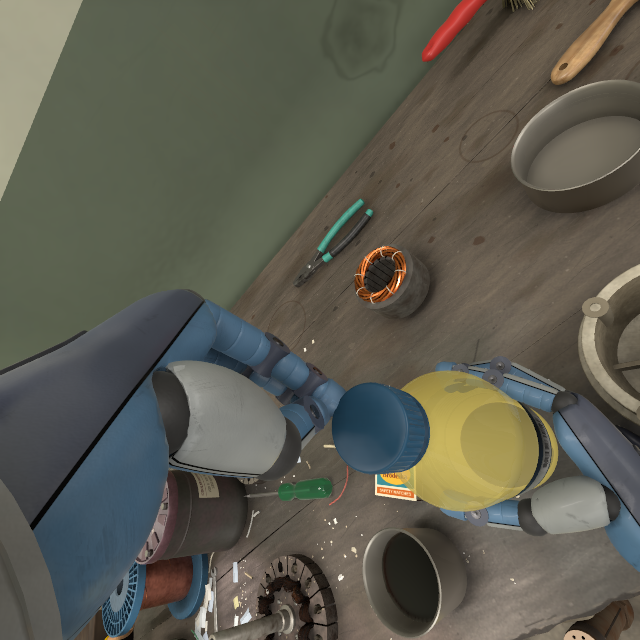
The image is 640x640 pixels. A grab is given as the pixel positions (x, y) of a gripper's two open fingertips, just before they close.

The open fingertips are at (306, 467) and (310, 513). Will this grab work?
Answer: Yes

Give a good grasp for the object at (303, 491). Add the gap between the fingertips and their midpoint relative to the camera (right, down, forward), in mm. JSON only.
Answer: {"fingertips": [[307, 472], [308, 508]], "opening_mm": 43, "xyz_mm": [-16, 223, 467]}

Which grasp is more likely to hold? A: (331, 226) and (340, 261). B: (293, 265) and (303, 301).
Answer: A

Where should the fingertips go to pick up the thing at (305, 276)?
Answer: [[323, 233], [340, 264]]

